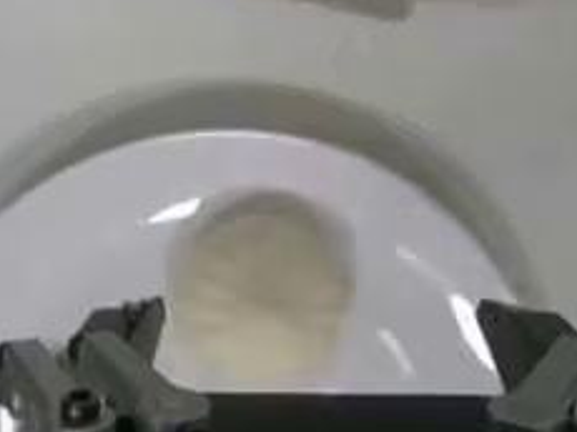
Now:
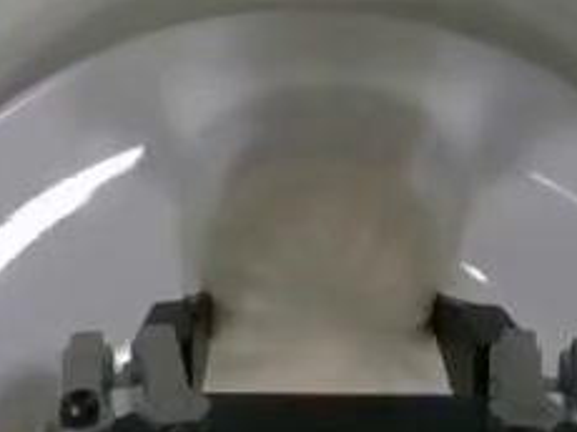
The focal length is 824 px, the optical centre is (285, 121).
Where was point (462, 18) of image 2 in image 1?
[367, 148]
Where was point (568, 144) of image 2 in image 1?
[426, 239]
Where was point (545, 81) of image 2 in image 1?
[415, 196]
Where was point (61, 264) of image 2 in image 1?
[77, 285]
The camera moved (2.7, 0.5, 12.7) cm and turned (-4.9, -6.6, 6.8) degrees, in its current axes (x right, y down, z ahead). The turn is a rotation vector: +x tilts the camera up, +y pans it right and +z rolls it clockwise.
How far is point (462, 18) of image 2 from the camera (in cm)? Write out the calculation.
In image 1: (367, 148)
Lens distortion: small
With the camera's turn undone = (367, 148) rotated by (4.9, 6.6, -6.8) degrees = (463, 62)
Parallax in y = 62 - 18 = 44 px
Pixels from centre = 62 - 121 = -59 px
Depth = (focal length × move down - pixels from centre × move ahead) / parallax = (824 × 0.5 - (-59) × 12.7) / 44 = (412 - (-749.3)) / 44 = 1161.3 / 44 = 26.4 cm
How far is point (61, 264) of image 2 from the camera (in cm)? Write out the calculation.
In image 1: (77, 285)
Lens distortion: small
With the camera's turn undone = (77, 285) rotated by (4.9, 6.6, -6.8) degrees = (193, 227)
Parallax in x = 193 - 61 = 132 px
Pixels from centre = 193 - 285 = -92 px
Depth = (focal length × move right - pixels from centre × move ahead) / parallax = (824 × 2.7 - (-92) × 12.7) / 132 = (2224.8 - (-1168.4)) / 132 = 3393.2 / 132 = 25.7 cm
